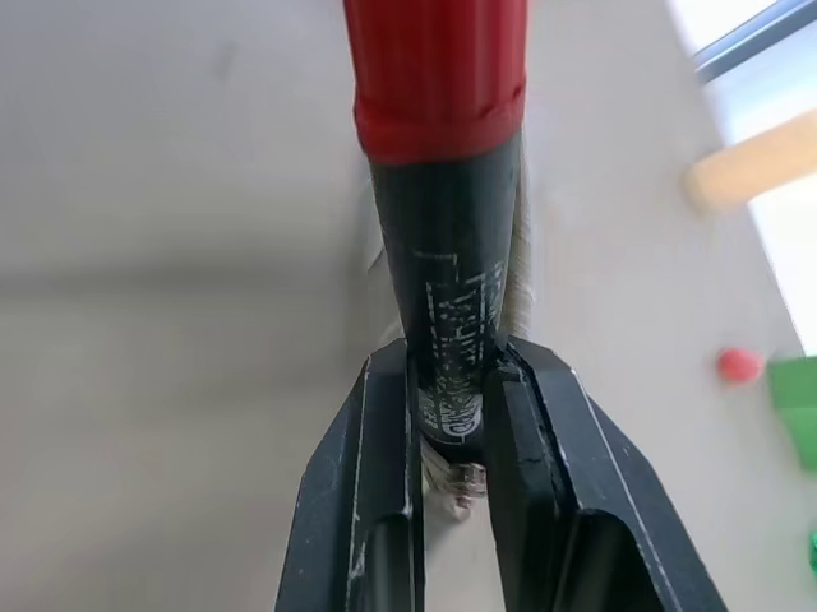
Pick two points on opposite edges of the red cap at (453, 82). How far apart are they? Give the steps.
Actual span ≈ 1.8 cm
Endpoints: (355, 82), (525, 82)
Span in pixels = 525 - 355 = 170 px
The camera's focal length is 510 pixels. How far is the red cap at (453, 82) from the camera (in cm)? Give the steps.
Distance from the camera = focal length × actual span / span in pixels = 510 × 1.8 / 170 = 5.4 cm
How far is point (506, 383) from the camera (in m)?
0.076
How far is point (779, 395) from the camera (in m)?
0.491
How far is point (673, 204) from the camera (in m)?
0.480
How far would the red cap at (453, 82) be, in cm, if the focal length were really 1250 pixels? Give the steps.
Distance from the camera = focal length × actual span / span in pixels = 1250 × 1.8 / 170 = 13.2 cm
